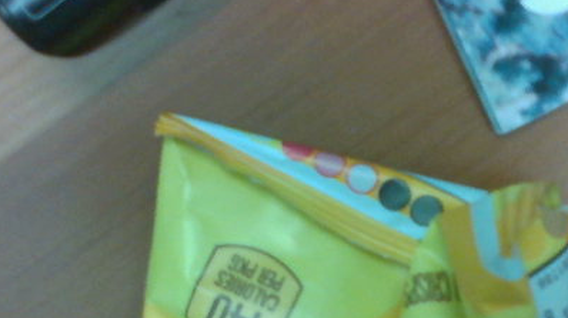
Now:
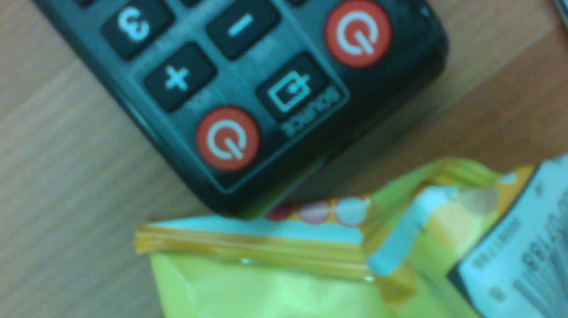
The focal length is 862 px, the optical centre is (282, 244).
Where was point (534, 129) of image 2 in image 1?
out of view
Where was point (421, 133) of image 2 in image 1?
out of view
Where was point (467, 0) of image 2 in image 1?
out of view
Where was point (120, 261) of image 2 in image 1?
out of view
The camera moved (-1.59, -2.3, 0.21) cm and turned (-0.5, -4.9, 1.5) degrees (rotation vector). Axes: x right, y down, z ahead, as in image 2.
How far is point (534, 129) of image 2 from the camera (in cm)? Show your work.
In image 1: out of view, so can't triangulate
Estimated depth ≈ 12.7 cm
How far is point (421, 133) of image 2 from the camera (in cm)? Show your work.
In image 1: out of view, so can't triangulate
Estimated depth ≈ 12.7 cm
